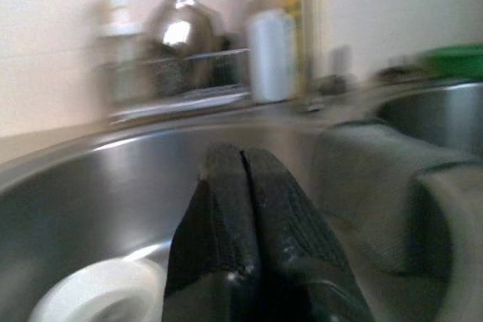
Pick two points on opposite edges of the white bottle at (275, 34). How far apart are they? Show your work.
Physical span: about 6.6 cm
Opposite edges: (247, 37), (293, 33)
Span in pixels = sqrt((293 - 247)^2 + (37 - 33)^2) = 46 px
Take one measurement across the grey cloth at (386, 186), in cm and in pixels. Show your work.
Physical span: about 11.4 cm
Opposite edges: (363, 252), (404, 136)
Span in pixels = sqrt((404 - 363)^2 + (252 - 136)^2) = 123 px
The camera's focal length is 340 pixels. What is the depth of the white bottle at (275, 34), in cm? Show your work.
Depth = focal length * physical span / span in pixels = 340 * 6.6 / 46 = 48.8 cm
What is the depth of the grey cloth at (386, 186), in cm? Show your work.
Depth = focal length * physical span / span in pixels = 340 * 11.4 / 123 = 31.5 cm
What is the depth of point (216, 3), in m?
0.514
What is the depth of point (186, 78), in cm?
46.9
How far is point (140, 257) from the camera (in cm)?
40.9
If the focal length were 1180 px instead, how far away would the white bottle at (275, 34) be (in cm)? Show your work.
Depth = focal length * physical span / span in pixels = 1180 * 6.6 / 46 = 169.3 cm
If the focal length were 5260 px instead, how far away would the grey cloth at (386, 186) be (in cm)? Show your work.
Depth = focal length * physical span / span in pixels = 5260 * 11.4 / 123 = 487.5 cm
